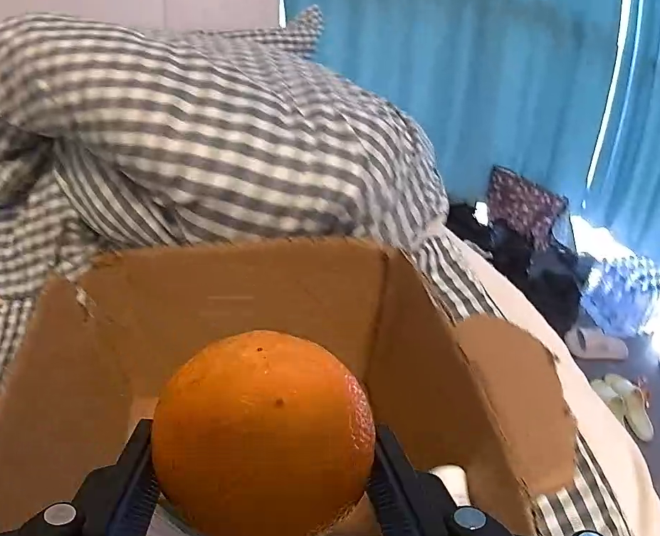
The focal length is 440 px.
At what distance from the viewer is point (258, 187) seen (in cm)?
31.2

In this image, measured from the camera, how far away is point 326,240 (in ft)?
0.984

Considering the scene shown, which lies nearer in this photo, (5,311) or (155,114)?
(155,114)

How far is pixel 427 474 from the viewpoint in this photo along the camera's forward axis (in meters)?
0.089

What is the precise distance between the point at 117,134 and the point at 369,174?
7.87 inches

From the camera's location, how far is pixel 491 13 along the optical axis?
54.27 inches

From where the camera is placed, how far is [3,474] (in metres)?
0.153

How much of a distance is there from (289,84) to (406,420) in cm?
30.2

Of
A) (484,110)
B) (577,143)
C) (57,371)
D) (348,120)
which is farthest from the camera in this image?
(577,143)

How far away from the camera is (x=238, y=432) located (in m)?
0.085

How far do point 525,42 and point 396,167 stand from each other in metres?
1.542

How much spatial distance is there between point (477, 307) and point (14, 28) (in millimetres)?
553

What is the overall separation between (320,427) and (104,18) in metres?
1.338

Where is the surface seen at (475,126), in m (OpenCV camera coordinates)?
(0.604, -0.581, 1.668)

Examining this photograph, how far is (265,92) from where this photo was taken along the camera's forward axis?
0.346 m

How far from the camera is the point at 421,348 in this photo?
26.7cm

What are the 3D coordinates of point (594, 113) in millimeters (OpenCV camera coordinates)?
(1269, -753, 1726)

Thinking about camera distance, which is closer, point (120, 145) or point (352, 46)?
point (120, 145)

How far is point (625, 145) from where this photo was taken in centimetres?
171.0

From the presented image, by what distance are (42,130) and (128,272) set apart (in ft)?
0.686

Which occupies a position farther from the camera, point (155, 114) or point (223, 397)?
point (155, 114)

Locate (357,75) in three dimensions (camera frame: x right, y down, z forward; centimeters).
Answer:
(11.0, -65.3, 139.8)

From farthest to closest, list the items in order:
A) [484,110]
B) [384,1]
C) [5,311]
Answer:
[484,110] → [384,1] → [5,311]
